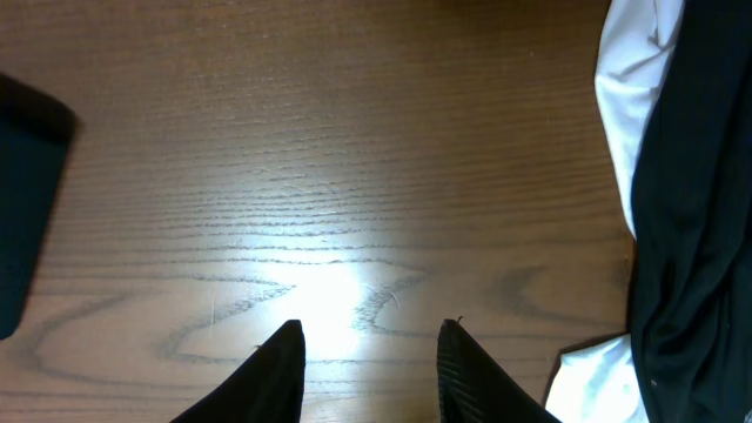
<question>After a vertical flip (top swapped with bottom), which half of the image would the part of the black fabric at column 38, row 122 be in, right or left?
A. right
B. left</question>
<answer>B</answer>
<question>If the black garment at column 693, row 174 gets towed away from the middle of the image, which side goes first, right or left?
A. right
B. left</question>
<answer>A</answer>
